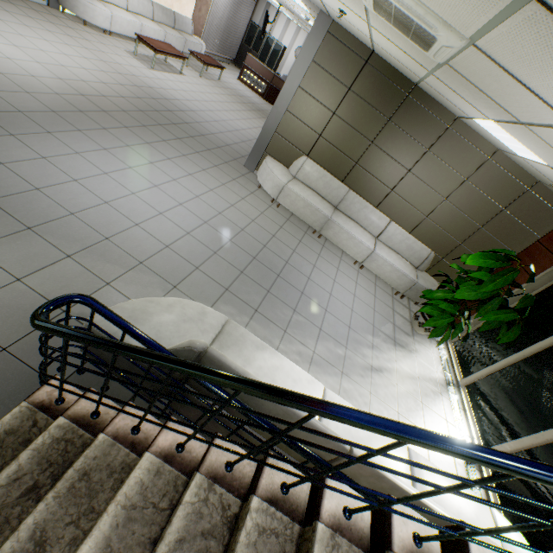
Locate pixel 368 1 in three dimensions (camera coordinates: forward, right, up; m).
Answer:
(2.45, 0.81, 2.43)

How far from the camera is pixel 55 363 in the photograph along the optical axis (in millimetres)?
2270

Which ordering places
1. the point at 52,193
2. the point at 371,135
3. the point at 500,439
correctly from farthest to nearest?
the point at 371,135
the point at 500,439
the point at 52,193

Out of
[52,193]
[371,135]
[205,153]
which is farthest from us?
[205,153]

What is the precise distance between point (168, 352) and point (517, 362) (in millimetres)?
5737

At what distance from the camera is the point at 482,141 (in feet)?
17.4

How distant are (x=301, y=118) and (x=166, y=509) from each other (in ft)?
21.9

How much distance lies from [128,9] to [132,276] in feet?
35.1

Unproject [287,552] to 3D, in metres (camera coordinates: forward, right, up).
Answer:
(1.35, 0.05, -1.35)

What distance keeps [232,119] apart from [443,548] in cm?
1035

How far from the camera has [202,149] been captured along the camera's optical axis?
252 inches

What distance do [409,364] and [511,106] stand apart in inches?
155

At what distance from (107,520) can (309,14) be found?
9.55m

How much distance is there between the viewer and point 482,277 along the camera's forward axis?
4652 mm

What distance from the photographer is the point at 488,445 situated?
4.30 meters

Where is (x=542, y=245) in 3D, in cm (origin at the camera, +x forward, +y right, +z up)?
(560, 538, 62)

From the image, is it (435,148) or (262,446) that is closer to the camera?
(262,446)

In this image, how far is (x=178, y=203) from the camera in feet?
15.0

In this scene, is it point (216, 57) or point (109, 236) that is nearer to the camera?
point (109, 236)

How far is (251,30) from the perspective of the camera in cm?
1498

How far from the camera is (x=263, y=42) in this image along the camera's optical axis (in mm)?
15078

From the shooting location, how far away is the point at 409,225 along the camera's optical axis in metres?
6.46
